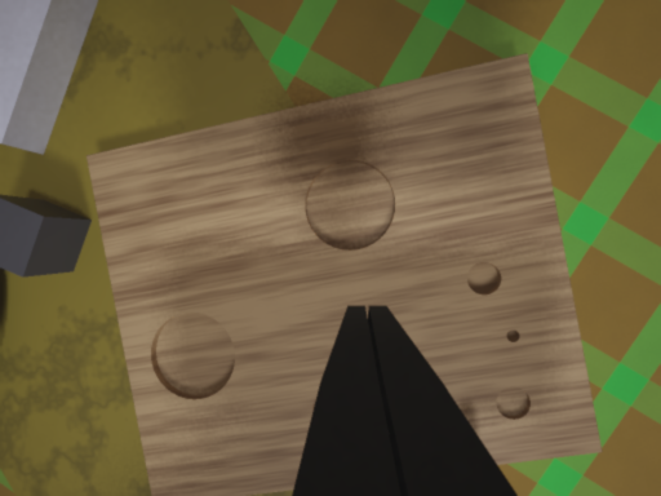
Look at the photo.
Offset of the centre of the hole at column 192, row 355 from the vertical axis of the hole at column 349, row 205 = 10 centimeters
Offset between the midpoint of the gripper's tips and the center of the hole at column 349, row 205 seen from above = 4 centimeters
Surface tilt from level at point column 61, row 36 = 90°
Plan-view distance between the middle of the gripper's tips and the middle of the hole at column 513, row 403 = 8 centimeters
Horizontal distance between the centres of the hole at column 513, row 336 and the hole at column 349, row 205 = 9 centimeters
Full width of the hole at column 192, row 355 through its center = 4 centimeters
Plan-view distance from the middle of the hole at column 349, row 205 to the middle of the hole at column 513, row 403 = 11 centimeters
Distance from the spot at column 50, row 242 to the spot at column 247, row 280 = 9 centimeters
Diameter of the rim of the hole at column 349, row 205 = 4 centimeters
